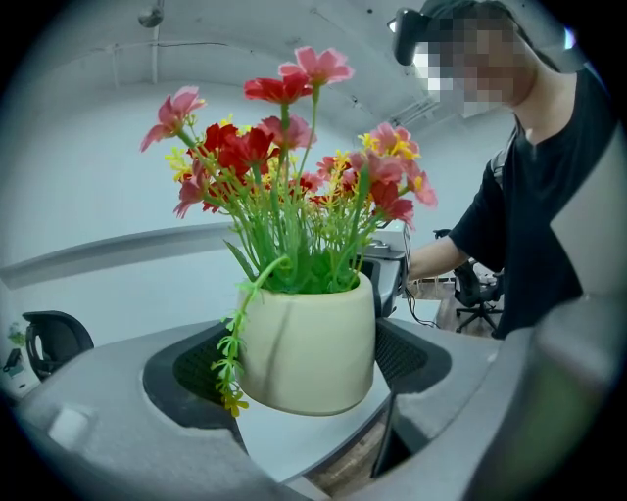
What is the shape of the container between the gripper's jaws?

Rounded, like a short cylinder

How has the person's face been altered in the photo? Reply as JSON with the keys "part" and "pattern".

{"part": "face", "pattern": "pixelated squares"}

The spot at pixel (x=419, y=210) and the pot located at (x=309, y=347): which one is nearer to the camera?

The pot located at (x=309, y=347).

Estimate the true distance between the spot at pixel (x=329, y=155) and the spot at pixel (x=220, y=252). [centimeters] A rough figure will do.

About 164 centimetres.

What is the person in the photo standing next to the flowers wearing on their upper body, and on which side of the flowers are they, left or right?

A black top; on the right

